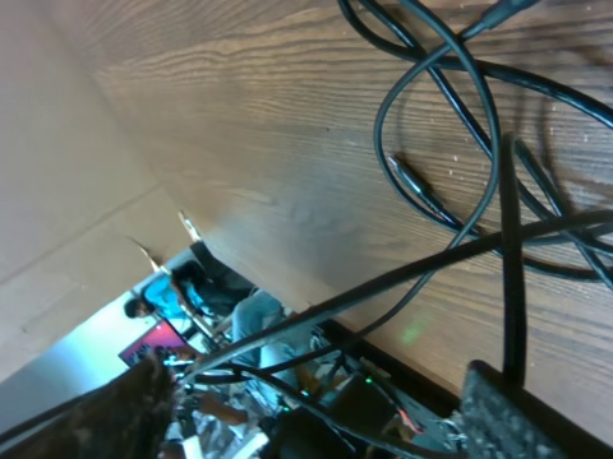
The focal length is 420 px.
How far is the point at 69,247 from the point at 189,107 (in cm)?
46.0

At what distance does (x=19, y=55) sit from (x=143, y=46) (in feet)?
1.167

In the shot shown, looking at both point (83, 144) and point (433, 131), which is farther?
point (83, 144)

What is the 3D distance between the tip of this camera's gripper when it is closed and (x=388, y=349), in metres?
0.389

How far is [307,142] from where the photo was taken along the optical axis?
12.36 inches

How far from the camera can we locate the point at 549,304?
22.5 centimetres

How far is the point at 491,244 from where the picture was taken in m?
0.124

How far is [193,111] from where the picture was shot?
458 millimetres

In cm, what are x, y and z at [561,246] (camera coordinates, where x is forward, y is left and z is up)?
(19.4, -12.4, -0.8)

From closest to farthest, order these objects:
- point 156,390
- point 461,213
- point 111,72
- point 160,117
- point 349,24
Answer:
point 156,390 → point 349,24 → point 461,213 → point 160,117 → point 111,72

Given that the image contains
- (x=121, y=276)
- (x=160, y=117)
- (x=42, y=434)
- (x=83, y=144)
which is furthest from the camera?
(x=121, y=276)

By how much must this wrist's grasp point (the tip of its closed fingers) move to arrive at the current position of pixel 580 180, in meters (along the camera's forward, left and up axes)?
(0.071, -0.110, 0.055)

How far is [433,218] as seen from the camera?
0.813 feet

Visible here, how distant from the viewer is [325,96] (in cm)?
26.2

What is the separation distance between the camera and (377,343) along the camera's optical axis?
0.476 meters

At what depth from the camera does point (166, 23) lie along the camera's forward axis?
372 mm

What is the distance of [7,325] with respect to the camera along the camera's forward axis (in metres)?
0.737

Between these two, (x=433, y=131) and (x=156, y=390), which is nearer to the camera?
(x=156, y=390)

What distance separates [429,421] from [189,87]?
420mm

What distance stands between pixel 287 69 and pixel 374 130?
0.272 ft

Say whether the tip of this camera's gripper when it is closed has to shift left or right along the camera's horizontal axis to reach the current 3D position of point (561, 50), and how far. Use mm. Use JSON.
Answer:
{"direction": "right", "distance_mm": 86}

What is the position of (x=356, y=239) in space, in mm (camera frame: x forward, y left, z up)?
(351, -43, -8)

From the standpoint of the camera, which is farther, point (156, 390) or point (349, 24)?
point (349, 24)

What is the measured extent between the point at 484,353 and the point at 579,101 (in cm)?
22.1

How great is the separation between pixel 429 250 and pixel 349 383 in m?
0.238

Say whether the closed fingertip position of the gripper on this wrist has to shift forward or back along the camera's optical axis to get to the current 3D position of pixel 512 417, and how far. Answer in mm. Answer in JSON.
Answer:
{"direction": "back", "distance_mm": 25}

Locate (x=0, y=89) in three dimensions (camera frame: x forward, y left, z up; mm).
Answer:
(660, 477, 219)
